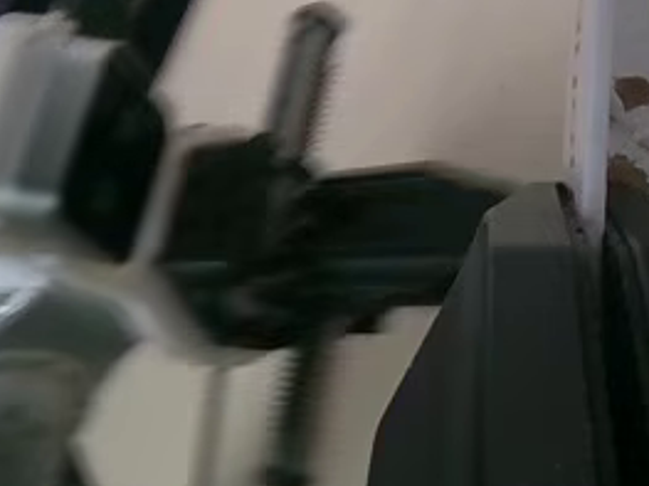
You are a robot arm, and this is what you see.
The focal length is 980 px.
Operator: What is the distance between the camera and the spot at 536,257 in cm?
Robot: About 7.4 cm from the camera.
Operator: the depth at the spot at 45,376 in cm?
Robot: Its depth is about 31.1 cm.
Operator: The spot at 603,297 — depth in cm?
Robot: That's 7.5 cm.
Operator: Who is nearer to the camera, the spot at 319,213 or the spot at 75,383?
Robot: Looks like the spot at 319,213.
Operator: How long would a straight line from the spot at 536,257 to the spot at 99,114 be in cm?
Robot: Roughly 15.2 cm.
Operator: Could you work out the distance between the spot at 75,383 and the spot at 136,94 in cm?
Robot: Roughly 12.6 cm.
